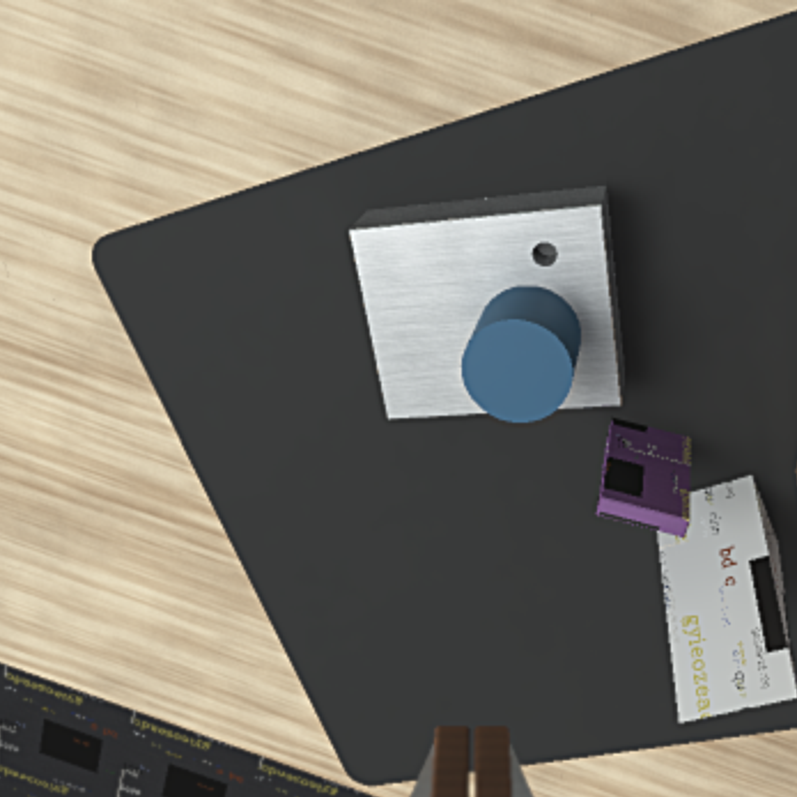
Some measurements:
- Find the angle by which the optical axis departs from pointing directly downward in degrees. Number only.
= 29
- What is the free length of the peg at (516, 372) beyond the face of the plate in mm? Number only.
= 39
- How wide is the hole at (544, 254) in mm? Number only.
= 11
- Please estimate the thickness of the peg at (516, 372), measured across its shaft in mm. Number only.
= 44
